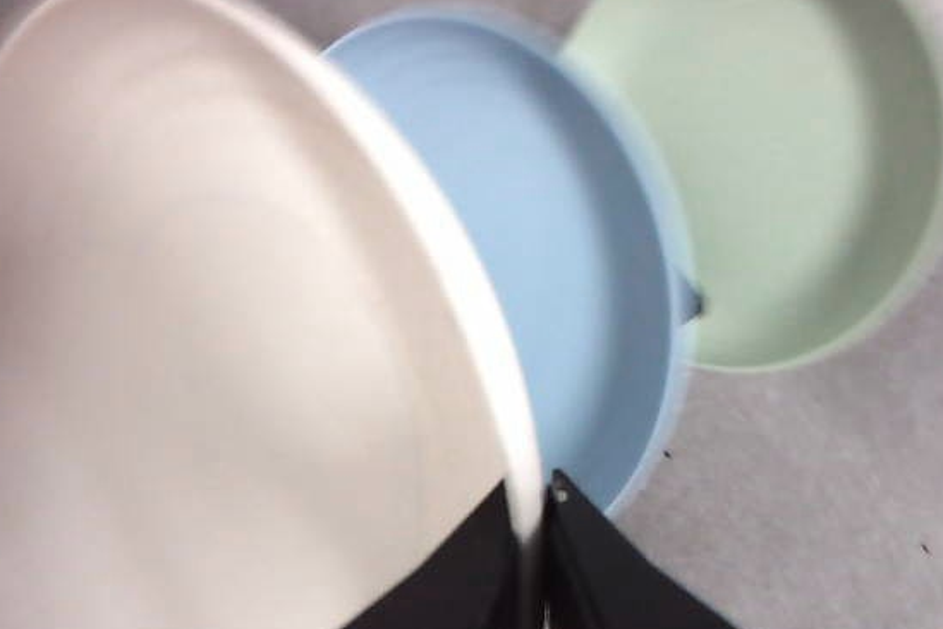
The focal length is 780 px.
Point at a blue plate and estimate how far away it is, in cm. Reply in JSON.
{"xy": [553, 184], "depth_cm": 27.5}
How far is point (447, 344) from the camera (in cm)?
14.6
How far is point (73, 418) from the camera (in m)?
0.197
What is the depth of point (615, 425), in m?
0.269
